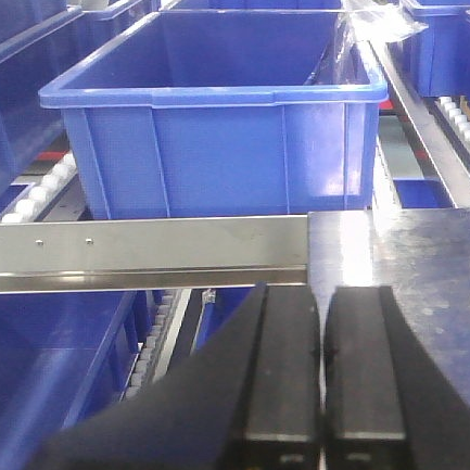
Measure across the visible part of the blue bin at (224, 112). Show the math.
True size: about 32.0 cm
Opposite edges: (64, 117), (377, 108)
Apparent size = sqrt((377 - 64)^2 + (117 - 108)^2) = 313 px
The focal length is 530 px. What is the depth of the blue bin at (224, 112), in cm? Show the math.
Depth = focal length * true size / apparent size = 530 * 32.0 / 313 = 54.2 cm
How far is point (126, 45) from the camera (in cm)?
76.1
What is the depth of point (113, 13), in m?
0.98
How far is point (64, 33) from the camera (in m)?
0.87
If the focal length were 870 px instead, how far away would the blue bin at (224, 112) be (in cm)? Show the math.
Depth = focal length * true size / apparent size = 870 * 32.0 / 313 = 88.9 cm
